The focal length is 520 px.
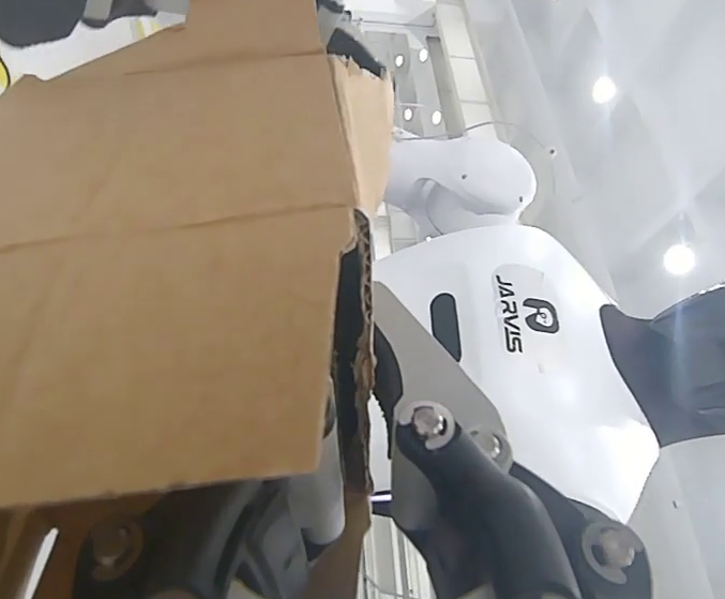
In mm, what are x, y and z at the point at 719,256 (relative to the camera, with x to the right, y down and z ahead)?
(2749, -329, 3845)

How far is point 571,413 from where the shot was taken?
400 mm

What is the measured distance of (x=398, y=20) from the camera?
6.13 metres

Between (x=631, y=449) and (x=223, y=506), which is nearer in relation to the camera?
(x=223, y=506)

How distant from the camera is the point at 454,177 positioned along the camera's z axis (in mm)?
595

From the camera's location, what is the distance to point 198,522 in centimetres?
7.0

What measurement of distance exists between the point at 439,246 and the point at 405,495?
16.44 inches

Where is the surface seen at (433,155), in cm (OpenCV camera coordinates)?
(8.5, -17.2, 61.0)

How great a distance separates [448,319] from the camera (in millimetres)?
435

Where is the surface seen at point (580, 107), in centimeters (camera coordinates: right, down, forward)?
(215.9, -189.3, 495.9)

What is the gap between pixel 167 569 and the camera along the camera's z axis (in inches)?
2.51

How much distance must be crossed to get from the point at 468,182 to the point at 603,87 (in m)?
4.95

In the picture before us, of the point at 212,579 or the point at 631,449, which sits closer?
the point at 212,579

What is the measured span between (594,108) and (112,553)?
18.319ft

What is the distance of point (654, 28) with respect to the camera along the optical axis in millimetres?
4210

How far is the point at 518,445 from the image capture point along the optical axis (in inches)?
15.28

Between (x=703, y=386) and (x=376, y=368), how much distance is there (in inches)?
18.88

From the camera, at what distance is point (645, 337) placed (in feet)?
1.59
